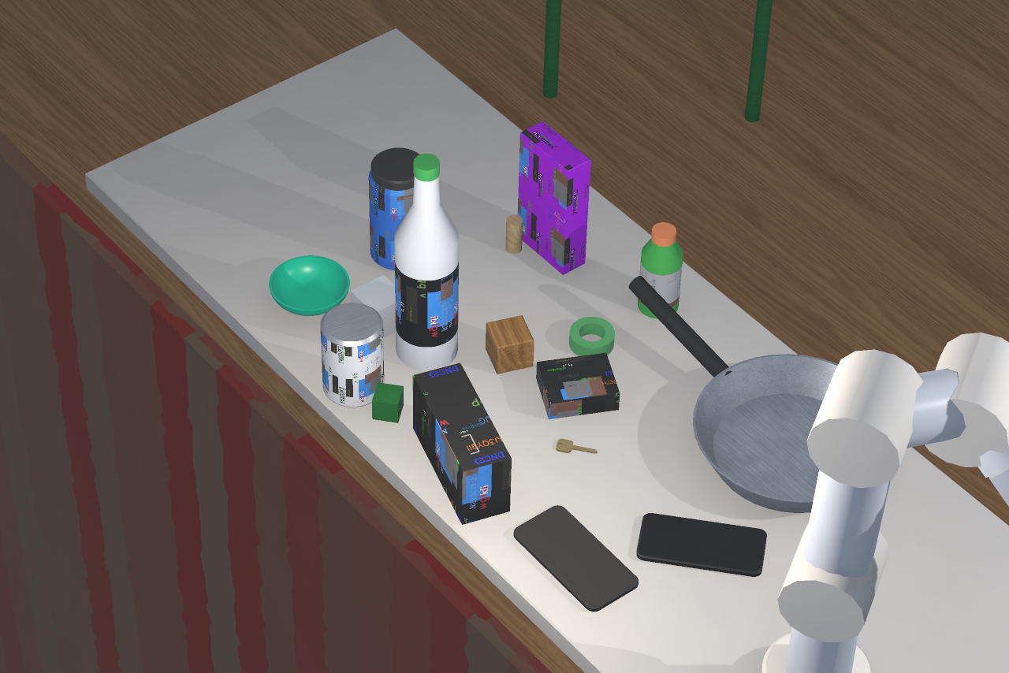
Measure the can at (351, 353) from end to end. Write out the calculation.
Real size ~ 12.6 cm
Endpoints: (350, 302), (354, 406)
Size in the image = sqrt((354 - 350)**2 + (406 - 302)**2) = 104 px
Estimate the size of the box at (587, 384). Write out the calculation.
Real size ~ 9.2 cm
Endpoints: (540, 391), (615, 380)
Size in the image = sqrt((615 - 540)**2 + (391 - 380)**2) = 76 px
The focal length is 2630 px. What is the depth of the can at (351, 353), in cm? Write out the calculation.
Depth = focal length * real size / size in the image = 2630 * 12.6 / 104 = 318.6 cm
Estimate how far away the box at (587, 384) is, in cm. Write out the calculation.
Depth = focal length * real size / size in the image = 2630 * 9.2 / 76 = 318.4 cm
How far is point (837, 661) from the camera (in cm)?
276.5
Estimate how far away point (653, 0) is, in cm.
513.4
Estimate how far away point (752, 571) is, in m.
2.961
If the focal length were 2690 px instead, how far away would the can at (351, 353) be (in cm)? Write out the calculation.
Depth = focal length * real size / size in the image = 2690 * 12.6 / 104 = 325.9 cm
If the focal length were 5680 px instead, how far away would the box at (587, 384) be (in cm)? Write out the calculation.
Depth = focal length * real size / size in the image = 5680 * 9.2 / 76 = 687.6 cm
